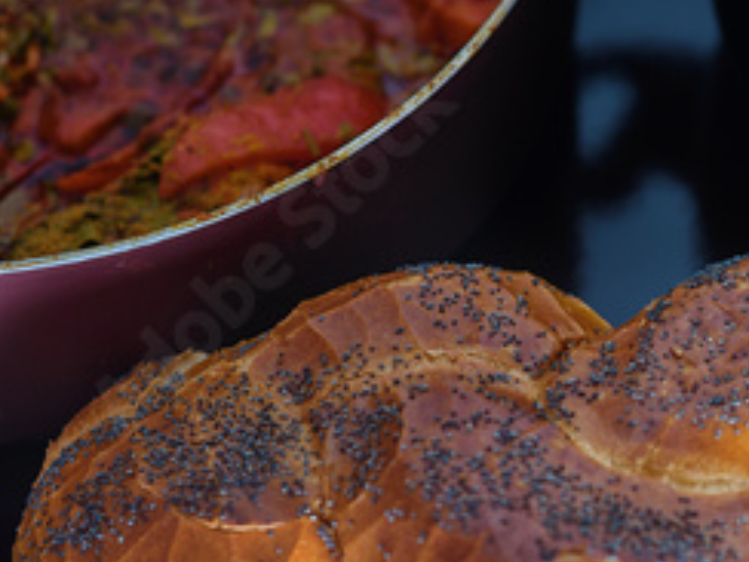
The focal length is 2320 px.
Could you work out the distance between the tomato piece at (x=271, y=130) and the surface at (x=62, y=78)?
(A) 10 centimeters
(B) 6 centimeters
(B) 6 centimeters
How far does the camera sit from the surface at (x=72, y=299)?
(A) 26 centimeters
(B) 51 centimeters
(C) 7 centimeters
(D) 13 centimeters
(B) 51 centimeters
How far off is the tomato piece at (x=271, y=130) from whoever took this picture?
(A) 36 centimeters
(B) 56 centimeters
(B) 56 centimeters
Tell me the distance from the viewpoint to the surface at (x=62, y=78).
(A) 112 centimeters
(B) 58 centimeters
(B) 58 centimeters
